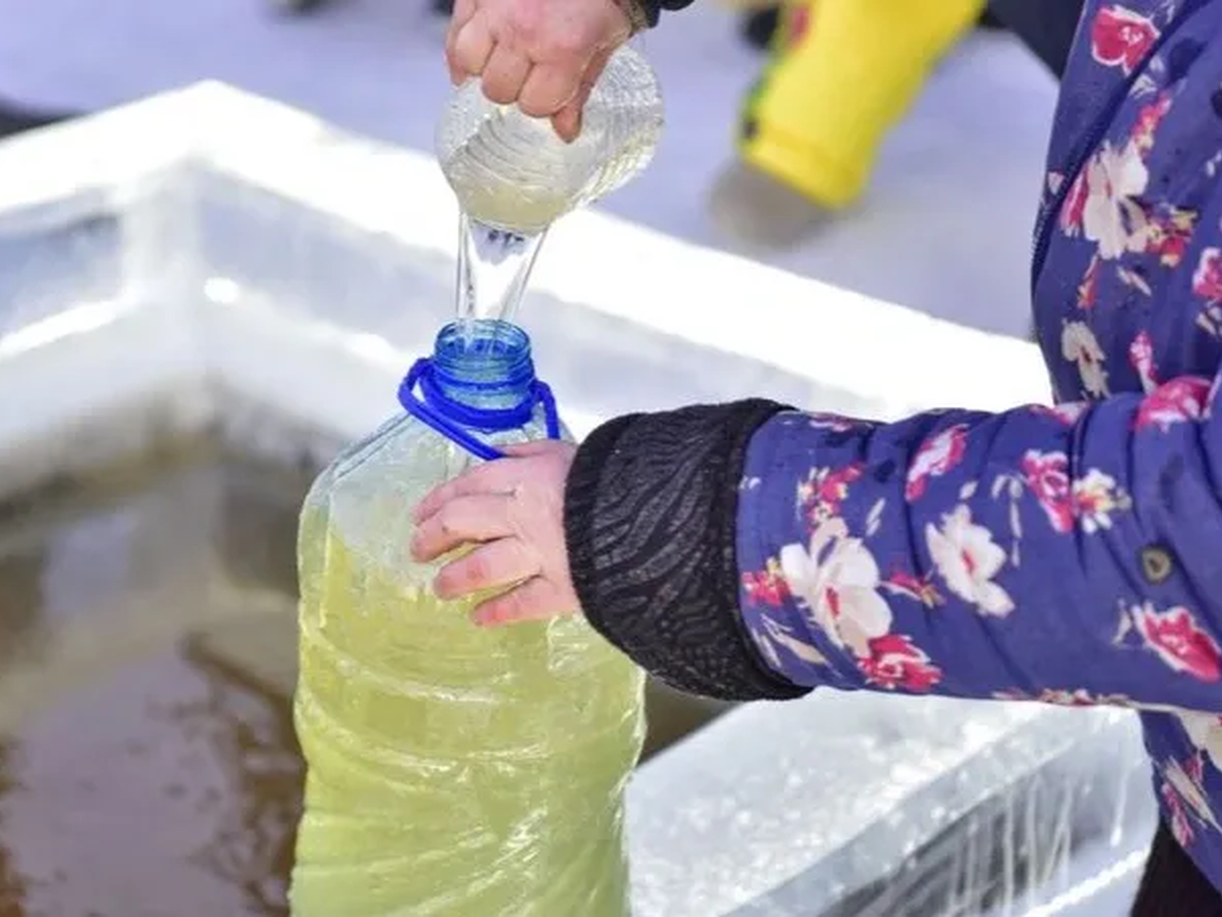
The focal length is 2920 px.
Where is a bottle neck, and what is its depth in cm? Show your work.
Location: (483, 365)
Edges: (434, 351), (534, 382)
Apparent span = √((534 - 434)² + (382 - 351)²) = 105 px
Actual span ≈ 4.7 cm
Depth = focal length × actual span / apparent span = 2920 × 4.7 / 105 = 130.7 cm
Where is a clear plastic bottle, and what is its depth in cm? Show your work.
Location: (538, 157)
Edges: (451, 182), (662, 111)
Apparent span = √((662 - 451)² + (182 - 111)²) = 223 px
Actual span ≈ 11.0 cm
Depth = focal length × actual span / apparent span = 2920 × 11.0 / 223 = 144.0 cm
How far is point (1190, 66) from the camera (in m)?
1.220
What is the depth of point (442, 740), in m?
1.496
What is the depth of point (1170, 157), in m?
1.216
